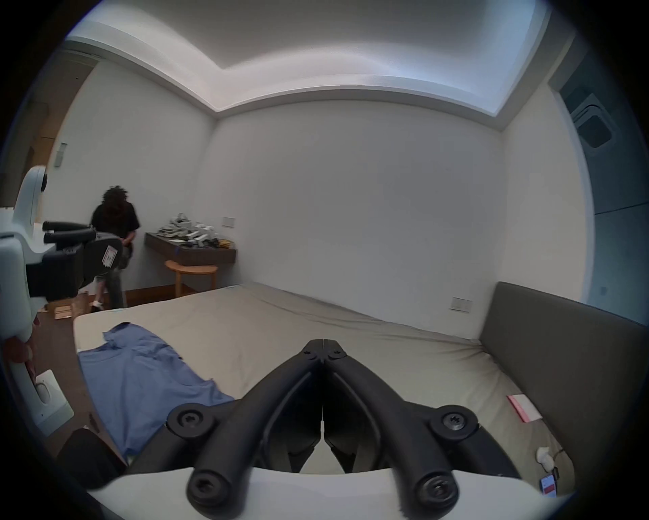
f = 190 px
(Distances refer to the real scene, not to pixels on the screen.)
**What's the length of the vector from pixel (354, 270) to pixel (475, 320)?**
107 cm

**Under 70 cm from the camera, pixel (349, 290)?**
no

**Please tell me the depth of pixel (354, 270) as seen from the camera.**
143 cm

**Find the depth of pixel (410, 367).**
77 cm

**how far between pixel (407, 125) and pixel (410, 367)**
174 cm

**From this vantage point, how far off is pixel (407, 125)?**
126 cm

**What's the distance from my viewpoint to pixel (475, 320)?**
114 cm

